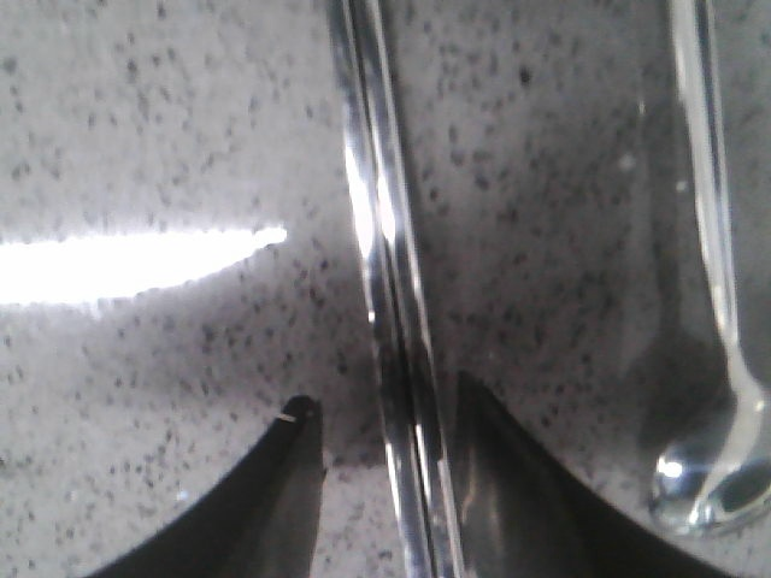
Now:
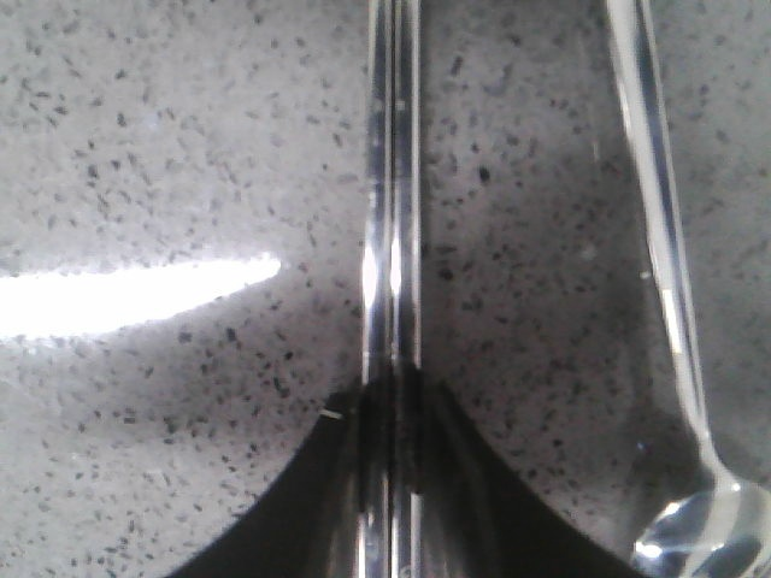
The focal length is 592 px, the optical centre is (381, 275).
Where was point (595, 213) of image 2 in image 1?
[632, 120]
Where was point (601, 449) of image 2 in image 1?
[628, 366]
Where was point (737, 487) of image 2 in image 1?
[761, 404]
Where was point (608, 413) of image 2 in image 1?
[637, 330]
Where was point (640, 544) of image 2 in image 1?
[662, 463]
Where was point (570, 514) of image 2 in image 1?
[595, 432]
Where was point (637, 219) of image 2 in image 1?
[675, 127]
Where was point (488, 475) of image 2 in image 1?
on the gripper
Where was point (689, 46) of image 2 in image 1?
out of view
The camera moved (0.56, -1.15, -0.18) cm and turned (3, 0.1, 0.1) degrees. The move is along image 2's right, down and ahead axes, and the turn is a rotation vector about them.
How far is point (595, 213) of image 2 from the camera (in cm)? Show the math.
In image 1: (632, 120)
Lens distortion: small
With the camera's turn undone = (632, 120) rotated by (-3, -0.1, -0.1) degrees = (627, 152)
Parallax in y = 152 − 213 = -61 px
Pixels from centre = 152 − 275 = -123 px
Depth = (focal length × move down − pixels from centre × move ahead) ÷ parallax = (592 × (-1.15) − (-123) × (-0.18)) ÷ (-61) = (-680.8 − 22.14) ÷ (-61) = -702.94 ÷ (-61) = 11.5 cm
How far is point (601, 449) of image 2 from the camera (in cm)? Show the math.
In image 1: (628, 366)
Lens distortion: small
With the camera's turn undone = (628, 366) rotated by (-3, -0.1, -0.1) degrees = (629, 398)
Parallax in y = 398 − 449 = -51 px
Pixels from centre = 398 − 275 = 123 px
Depth = (focal length × move down − pixels from centre × move ahead) ÷ parallax = (592 × (-1.15) − 123 × (-0.18)) ÷ (-51) = (-680.8 − (-22.14)) ÷ (-51) = -658.66 ÷ (-51) = 12.9 cm
